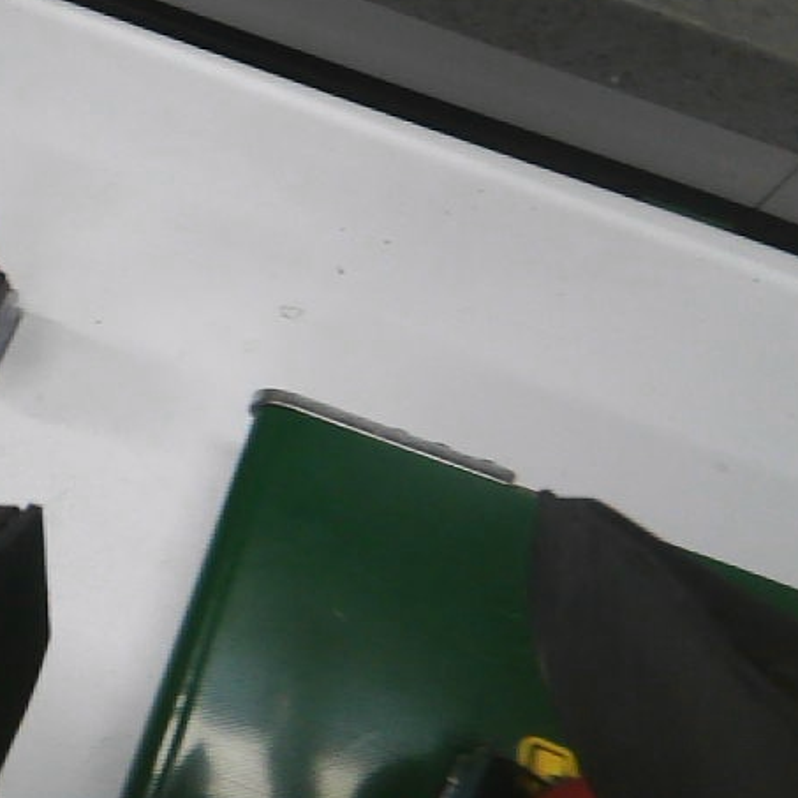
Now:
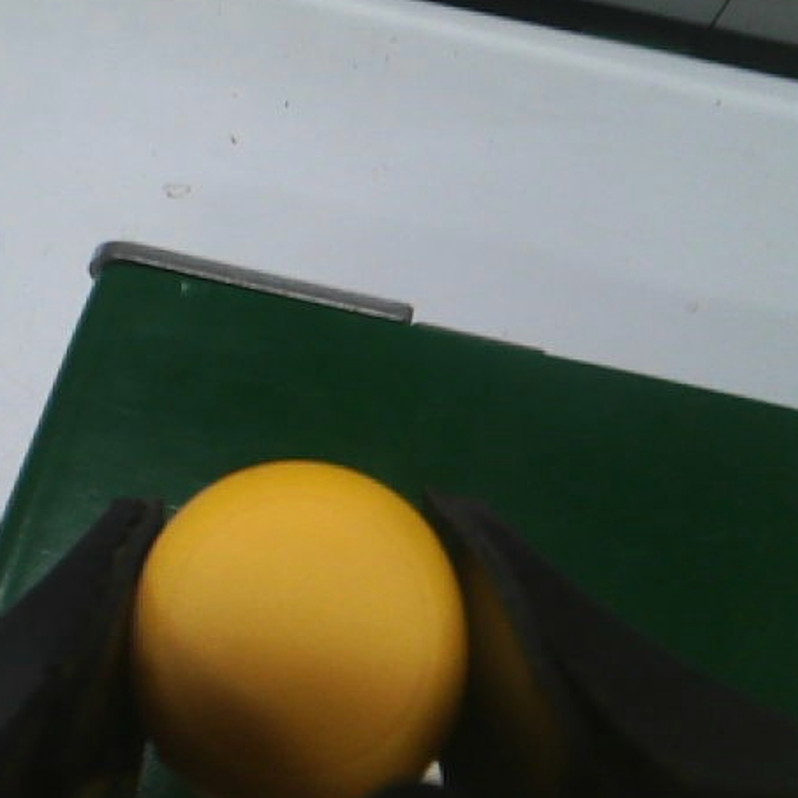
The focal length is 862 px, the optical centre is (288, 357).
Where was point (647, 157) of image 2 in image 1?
[693, 323]
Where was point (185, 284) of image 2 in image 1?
[333, 435]
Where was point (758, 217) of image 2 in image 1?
[783, 387]
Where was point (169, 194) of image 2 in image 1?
[284, 316]
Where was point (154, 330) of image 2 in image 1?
[307, 473]
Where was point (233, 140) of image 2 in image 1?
[340, 271]
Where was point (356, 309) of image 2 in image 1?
[470, 470]
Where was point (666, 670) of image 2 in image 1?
on the gripper
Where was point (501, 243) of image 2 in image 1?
[565, 389]
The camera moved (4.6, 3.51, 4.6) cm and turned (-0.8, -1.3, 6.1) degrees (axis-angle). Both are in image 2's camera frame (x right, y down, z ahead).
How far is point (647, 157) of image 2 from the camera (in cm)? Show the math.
Match in image 1: (693, 323)
Lens distortion: small
Without the rotation = (693, 323) rotated by (0.8, 1.3, -6.1) degrees = (711, 266)
Shift in y = 266 − 157 = 109 px
Pixels from centre = 266 − 357 = -91 px
Depth = (focal length × move down − pixels from centre × move ahead) ÷ shift = (862 × 3.51 − (-91) × 4.6) ÷ 109 = (3025.62 − (-418.6)) ÷ 109 = 3444.22 ÷ 109 = 31.6 cm
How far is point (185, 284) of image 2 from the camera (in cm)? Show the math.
Match in image 1: (333, 435)
Lens distortion: small
Without the rotation = (333, 435) rotated by (0.8, 1.3, -6.1) degrees = (360, 417)
Shift in x = 360 − 185 = 175 px
Pixels from centre = 360 − 288 = 72 px
Depth = (focal length × move right − pixels from centre × move ahead) ÷ shift = (862 × 4.6 − 72 × 4.6) ÷ 175 = (3965.2 − 331.2) ÷ 175 = 3634 ÷ 175 = 20.8 cm
